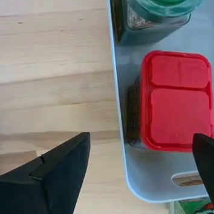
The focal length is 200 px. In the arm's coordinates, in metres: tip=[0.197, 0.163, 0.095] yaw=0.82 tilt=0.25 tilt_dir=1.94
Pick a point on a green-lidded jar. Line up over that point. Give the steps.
Green-lidded jar: at (160, 8)
Spot straight below the gripper: (135, 132)
Offset right in the image: about 0.009 m
Offset up in the image: about 0.068 m
Image right, in the arm's axes = (cos(yaw), sin(yaw)) = (cos(0.82), sin(0.82)) = (0.682, 0.731)
Image up, in the arm's axes = (-sin(yaw), cos(yaw)) = (-0.731, 0.682)
Move = offset right * image right + offset up * image up = 0.009 * (0.682, 0.731) + 0.068 * (-0.731, 0.682) = (-0.044, 0.053) m
Goal = tip + move = (0.197, 0.163) + (-0.044, 0.053) = (0.153, 0.216) m
Distance to move = sqrt((-0.044)^2 + 0.053^2) = 0.069 m
Lined up to begin with (within 0.02 m)? 0.069 >= 0.02, so no
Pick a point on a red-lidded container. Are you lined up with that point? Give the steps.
Red-lidded container: at (176, 100)
Spot straight below the gripper: (135, 132)
Offset right in the image: about 0.028 m
Offset up in the image: about 0.021 m
Image right, in the arm's axes = (cos(yaw), sin(yaw)) = (cos(0.82), sin(0.82)) = (0.682, 0.731)
Image up, in the arm's axes = (-sin(yaw), cos(yaw)) = (-0.731, 0.682)
Move = offset right * image right + offset up * image up = 0.028 * (0.682, 0.731) + 0.021 * (-0.731, 0.682) = (0.004, 0.035) m
Goal = tip + move = (0.197, 0.163) + (0.004, 0.035) = (0.201, 0.198) m
Distance to move = sqrt(0.004^2 + 0.035^2) = 0.035 m
Lined up (within 0.02 m)? 0.035 >= 0.02, so no
